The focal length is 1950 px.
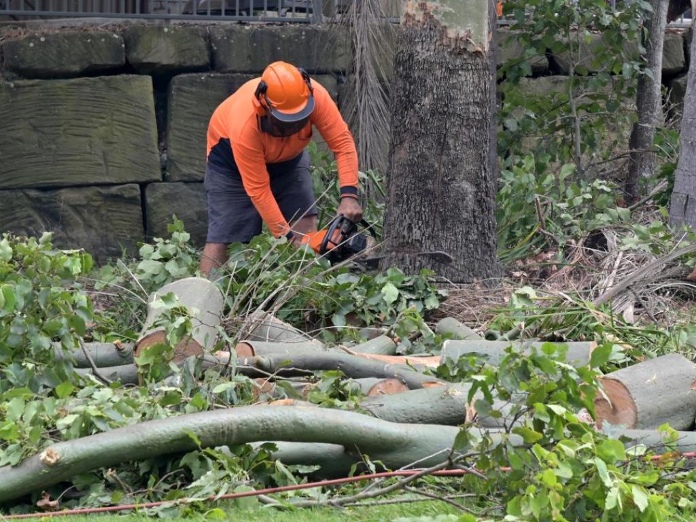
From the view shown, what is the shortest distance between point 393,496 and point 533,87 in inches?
475

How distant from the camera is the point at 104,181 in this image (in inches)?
655

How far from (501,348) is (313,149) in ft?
24.8

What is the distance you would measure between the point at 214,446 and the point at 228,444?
0.16ft

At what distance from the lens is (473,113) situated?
1116 cm

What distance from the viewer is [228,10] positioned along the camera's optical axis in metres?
17.1

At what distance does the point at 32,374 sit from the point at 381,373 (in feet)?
5.29

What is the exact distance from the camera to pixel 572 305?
31.9 ft

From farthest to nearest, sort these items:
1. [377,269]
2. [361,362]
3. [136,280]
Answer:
1. [377,269]
2. [136,280]
3. [361,362]

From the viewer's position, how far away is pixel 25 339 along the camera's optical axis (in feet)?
24.0

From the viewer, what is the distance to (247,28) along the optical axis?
16781mm

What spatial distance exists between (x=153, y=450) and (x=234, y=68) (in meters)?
10.6

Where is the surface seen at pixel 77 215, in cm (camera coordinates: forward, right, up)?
(1673, -233, 39)

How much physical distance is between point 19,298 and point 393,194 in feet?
14.7

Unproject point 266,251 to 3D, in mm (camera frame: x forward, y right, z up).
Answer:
(11023, -460, 56)

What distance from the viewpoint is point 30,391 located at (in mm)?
6762

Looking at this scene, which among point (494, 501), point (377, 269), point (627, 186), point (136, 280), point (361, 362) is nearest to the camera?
point (494, 501)

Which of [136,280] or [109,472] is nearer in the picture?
[109,472]

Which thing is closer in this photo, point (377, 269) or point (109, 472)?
point (109, 472)

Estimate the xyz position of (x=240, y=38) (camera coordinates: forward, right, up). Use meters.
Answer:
(16.77, -0.92, 1.92)

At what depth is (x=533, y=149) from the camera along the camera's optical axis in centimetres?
1600

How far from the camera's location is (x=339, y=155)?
13.0 meters

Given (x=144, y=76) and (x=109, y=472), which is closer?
(x=109, y=472)
